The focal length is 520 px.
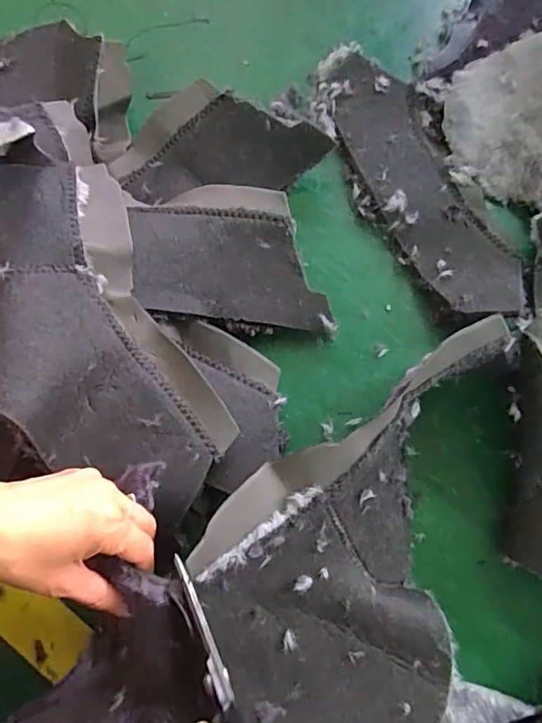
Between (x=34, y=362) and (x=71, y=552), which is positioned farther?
(x=34, y=362)

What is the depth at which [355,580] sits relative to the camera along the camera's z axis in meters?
0.390

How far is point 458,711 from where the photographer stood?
39.2 cm

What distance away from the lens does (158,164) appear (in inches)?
19.93

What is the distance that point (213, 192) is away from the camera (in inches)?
18.89

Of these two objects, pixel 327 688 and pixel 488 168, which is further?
pixel 488 168

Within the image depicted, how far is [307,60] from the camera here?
56.1 centimetres

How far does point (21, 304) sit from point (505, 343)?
349 mm

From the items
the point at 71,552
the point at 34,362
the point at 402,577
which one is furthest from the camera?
the point at 402,577

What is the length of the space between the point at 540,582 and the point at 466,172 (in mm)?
381

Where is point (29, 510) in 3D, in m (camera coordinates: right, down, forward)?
(-0.138, 0.086, 0.298)

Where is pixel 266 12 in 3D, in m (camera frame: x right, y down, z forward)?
(-0.005, -0.385, 0.573)

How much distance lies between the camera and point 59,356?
0.373m

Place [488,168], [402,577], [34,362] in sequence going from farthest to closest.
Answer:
[488,168], [402,577], [34,362]

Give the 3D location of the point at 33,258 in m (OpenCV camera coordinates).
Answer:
(-0.178, -0.077, 0.388)

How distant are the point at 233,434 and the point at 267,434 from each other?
37mm

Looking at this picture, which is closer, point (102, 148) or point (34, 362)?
point (34, 362)

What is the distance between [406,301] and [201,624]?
33.2cm

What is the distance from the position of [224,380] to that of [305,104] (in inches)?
12.36

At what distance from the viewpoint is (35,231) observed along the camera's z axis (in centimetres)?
39.5

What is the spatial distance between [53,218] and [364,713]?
0.440 m

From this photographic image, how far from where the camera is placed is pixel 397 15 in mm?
574

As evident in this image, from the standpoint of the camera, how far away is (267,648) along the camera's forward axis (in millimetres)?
371
